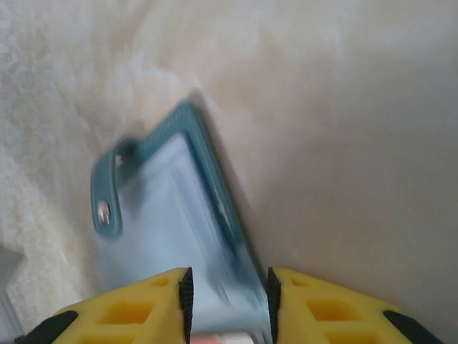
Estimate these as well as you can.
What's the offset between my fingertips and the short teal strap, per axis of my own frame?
You'd move 6.6 centimetres to the left, 0.3 centimetres up and 6.1 centimetres forward.
